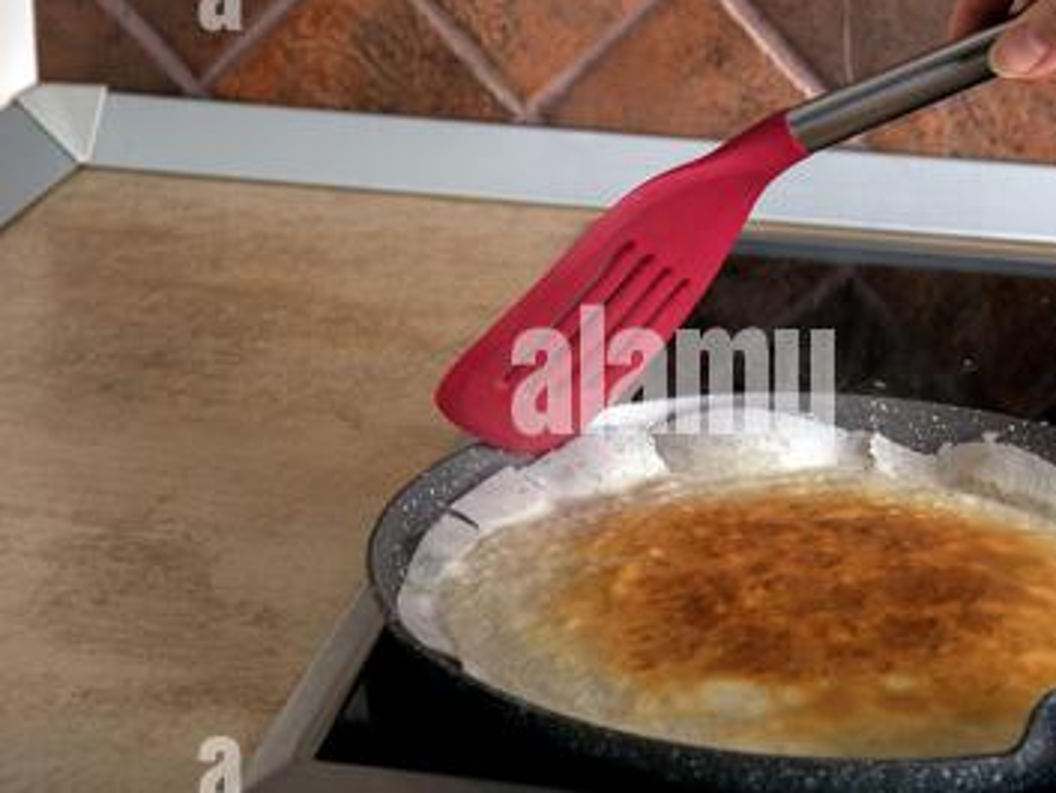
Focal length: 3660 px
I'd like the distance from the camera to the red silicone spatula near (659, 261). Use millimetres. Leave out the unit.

1178

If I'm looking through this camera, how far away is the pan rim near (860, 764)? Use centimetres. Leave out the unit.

95.7

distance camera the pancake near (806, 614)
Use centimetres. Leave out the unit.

106.1

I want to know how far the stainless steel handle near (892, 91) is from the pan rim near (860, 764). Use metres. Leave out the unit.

0.273

